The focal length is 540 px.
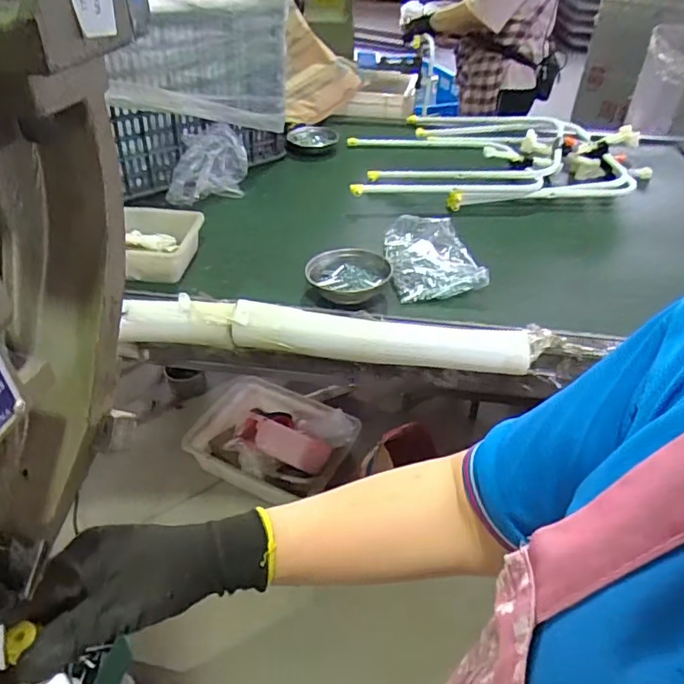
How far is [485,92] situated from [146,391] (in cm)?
184.0

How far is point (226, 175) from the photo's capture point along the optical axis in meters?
1.413

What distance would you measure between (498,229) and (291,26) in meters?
0.907

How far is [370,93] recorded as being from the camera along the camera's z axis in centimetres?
202.4

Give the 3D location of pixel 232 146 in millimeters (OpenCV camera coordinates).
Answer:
(-282, -504, 1389)

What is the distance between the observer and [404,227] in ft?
4.015

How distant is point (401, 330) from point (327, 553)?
0.567 metres

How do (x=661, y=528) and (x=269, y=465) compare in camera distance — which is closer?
(x=661, y=528)

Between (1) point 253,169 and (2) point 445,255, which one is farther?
(1) point 253,169

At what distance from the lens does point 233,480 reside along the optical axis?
1.715 meters

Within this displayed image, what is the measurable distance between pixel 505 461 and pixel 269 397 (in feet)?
5.514

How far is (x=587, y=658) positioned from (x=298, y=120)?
74.62 inches

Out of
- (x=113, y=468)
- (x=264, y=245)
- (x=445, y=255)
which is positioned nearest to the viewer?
(x=445, y=255)

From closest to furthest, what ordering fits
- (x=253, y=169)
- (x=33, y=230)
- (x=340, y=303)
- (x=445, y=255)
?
1. (x=33, y=230)
2. (x=340, y=303)
3. (x=445, y=255)
4. (x=253, y=169)

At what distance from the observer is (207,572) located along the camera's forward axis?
1.100ft

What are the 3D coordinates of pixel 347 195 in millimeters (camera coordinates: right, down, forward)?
(17, -488, 1798)

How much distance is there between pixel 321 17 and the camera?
6.849 ft

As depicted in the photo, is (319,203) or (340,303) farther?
(319,203)

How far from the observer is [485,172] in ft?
4.599

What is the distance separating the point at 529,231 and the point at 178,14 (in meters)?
0.862

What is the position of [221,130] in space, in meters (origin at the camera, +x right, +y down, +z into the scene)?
(-0.298, -0.524, 1.337)

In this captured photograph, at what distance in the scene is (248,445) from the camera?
164.2 cm

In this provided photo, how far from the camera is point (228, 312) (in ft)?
3.022
